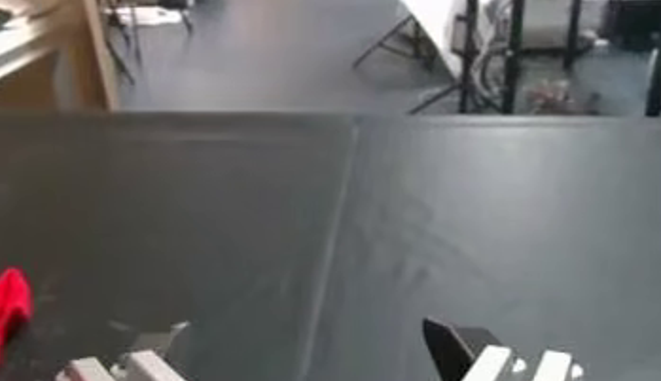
Which is nearest the camera out of the surface at (x=29, y=165) and the surface at (x=379, y=12)?
the surface at (x=29, y=165)

From this vantage point, how far off is the surface at (x=232, y=285)? Measure in m.
0.378 meters

Would the surface at (x=8, y=218) be farther from the viewpoint than the surface at (x=366, y=268)?
yes

Using depth, how far is the surface at (x=29, y=165) from the surface at (x=379, y=12)? Measure in m.
4.205 meters

Is it the surface at (x=182, y=59) or the surface at (x=360, y=192) that's closer to the camera?
the surface at (x=360, y=192)

